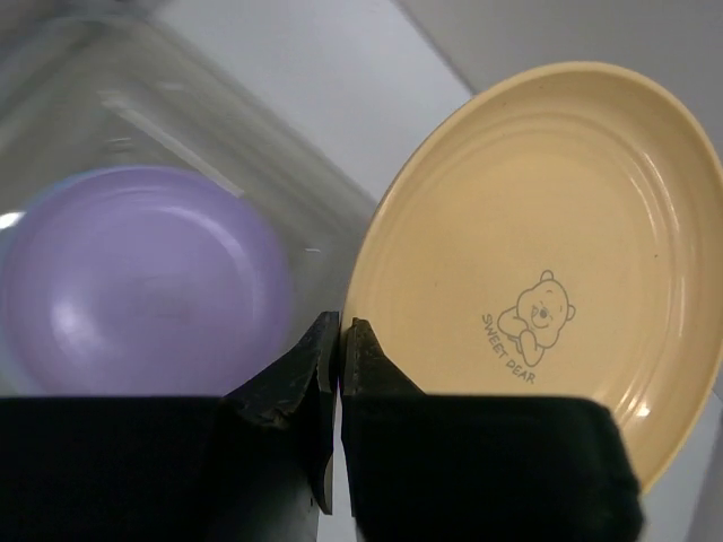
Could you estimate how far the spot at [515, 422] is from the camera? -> 3.3 cm or so.
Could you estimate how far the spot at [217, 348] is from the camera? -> 36.6 cm or so.
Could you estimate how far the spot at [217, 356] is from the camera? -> 36.5 cm or so.
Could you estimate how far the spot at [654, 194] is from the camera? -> 19.2 cm or so.
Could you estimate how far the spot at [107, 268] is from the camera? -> 33.0 cm or so.
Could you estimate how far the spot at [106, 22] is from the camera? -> 37.7 cm or so.
